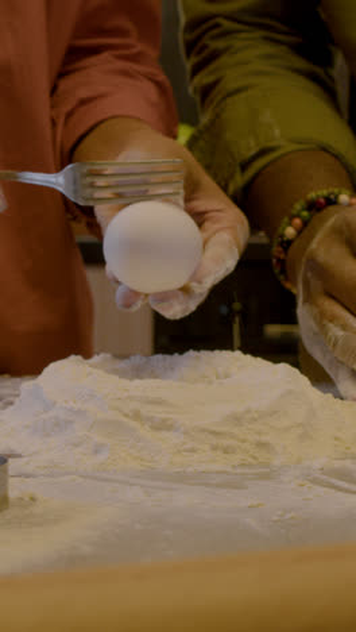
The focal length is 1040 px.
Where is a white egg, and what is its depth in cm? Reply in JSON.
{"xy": [153, 246], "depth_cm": 48.7}
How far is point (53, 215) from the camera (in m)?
0.600
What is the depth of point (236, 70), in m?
0.624
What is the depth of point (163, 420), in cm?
43.4
